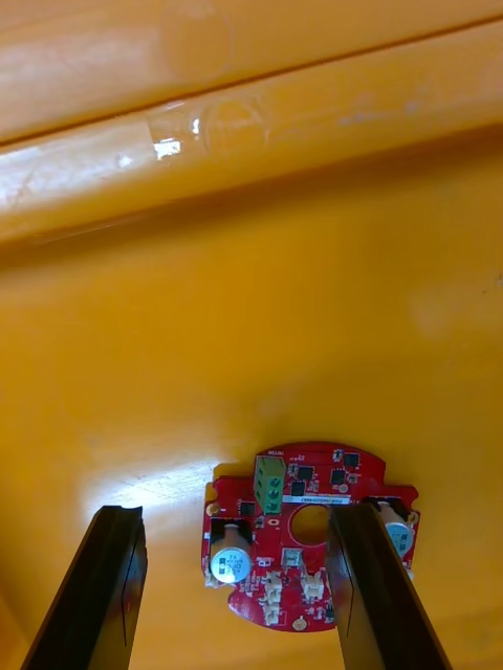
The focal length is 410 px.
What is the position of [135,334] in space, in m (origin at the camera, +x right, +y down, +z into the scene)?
(-0.038, 0.004, 0.150)

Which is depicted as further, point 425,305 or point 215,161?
point 425,305

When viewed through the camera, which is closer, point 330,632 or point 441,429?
point 441,429

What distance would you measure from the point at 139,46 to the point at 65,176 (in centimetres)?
4.5

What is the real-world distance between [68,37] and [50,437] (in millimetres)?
139

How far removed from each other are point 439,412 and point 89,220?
0.497ft

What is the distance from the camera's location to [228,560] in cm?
15.5

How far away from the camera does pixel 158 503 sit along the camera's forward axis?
17.6 centimetres

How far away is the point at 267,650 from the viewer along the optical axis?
210 mm

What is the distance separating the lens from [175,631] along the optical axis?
8.01 inches

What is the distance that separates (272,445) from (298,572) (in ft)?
0.191

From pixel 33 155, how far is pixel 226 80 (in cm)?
6.4

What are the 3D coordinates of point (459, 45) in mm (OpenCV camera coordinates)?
(65, -83, 121)

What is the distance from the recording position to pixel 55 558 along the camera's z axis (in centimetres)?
18.5

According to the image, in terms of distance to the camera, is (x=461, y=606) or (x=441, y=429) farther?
(x=461, y=606)

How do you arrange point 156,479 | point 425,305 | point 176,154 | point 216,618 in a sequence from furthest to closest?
point 216,618 → point 156,479 → point 425,305 → point 176,154

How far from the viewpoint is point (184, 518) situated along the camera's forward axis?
0.179 m

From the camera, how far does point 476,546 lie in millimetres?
191

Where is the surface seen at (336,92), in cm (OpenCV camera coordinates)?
(2.9, -7.1, 12.5)

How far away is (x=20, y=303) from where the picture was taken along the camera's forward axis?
0.472ft

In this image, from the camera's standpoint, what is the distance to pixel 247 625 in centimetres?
20.4

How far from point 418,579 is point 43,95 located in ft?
0.829

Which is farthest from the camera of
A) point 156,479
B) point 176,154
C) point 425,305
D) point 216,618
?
point 216,618
